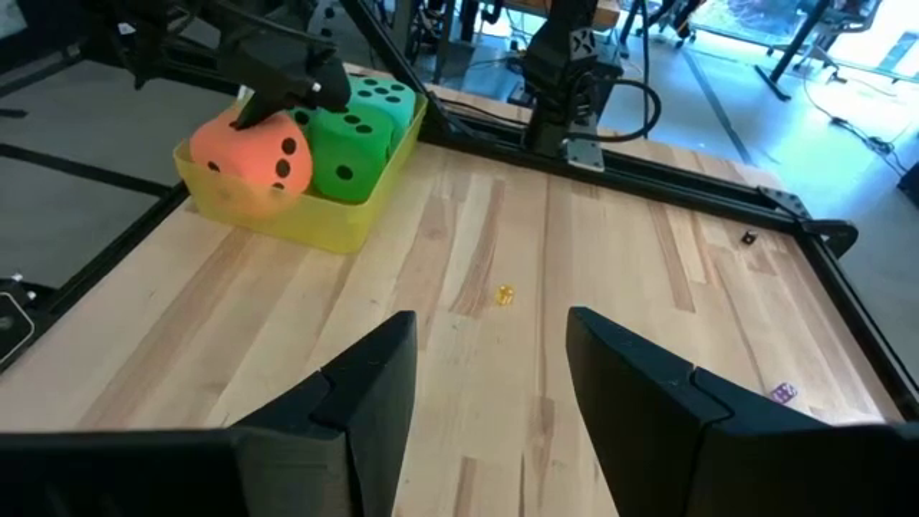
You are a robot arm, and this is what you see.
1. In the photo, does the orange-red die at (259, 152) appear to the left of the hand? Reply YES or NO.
YES
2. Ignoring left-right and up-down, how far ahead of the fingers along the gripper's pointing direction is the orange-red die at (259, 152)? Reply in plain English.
In the gripper's forward direction, the gap from the tips to the orange-red die at (259, 152) measures 31.6 centimeters.
